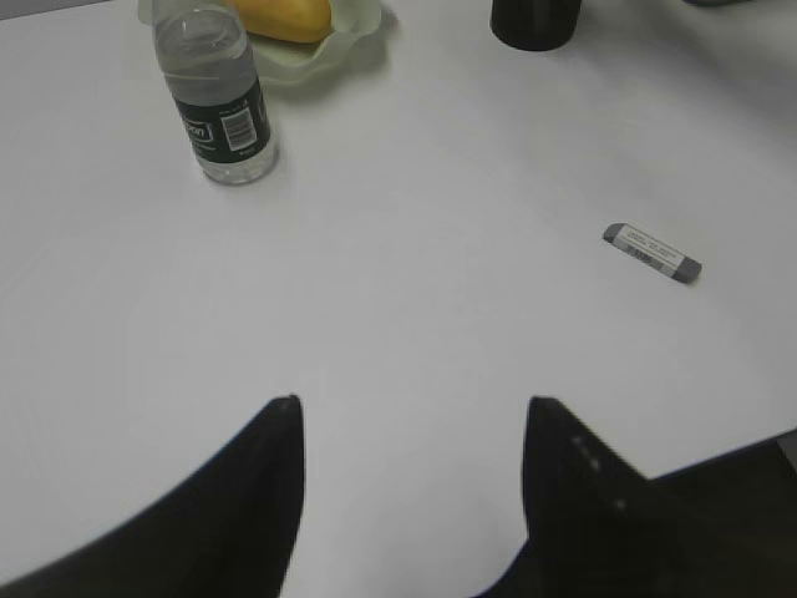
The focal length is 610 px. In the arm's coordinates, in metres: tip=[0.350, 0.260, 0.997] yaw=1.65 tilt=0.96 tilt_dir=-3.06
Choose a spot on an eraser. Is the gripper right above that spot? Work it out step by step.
Eraser: at (638, 243)
Going straight down, the gripper lands at: (402, 594)
Gap right in the image ≈ 0.159 m
Gap up in the image ≈ 0.214 m
Image right, in the arm's axes = (cos(yaw), sin(yaw)) = (cos(1.65), sin(1.65)) = (-0.079, 0.997)
Image up, in the arm's axes = (-sin(yaw), cos(yaw)) = (-0.997, -0.079)
Move = gap right × image right + gap up × image up = 0.159 × (-0.079, 0.997) + 0.214 × (-0.997, -0.079) = (-0.226, 0.142) m
Target = tip + move = (0.350, 0.260) + (-0.226, 0.142) = (0.124, 0.402) m
Length of the move = √((-0.226)² + 0.142²) = 0.267 m
Lined up (within 0.02 m)? 0.267 ≥ 0.02, so no
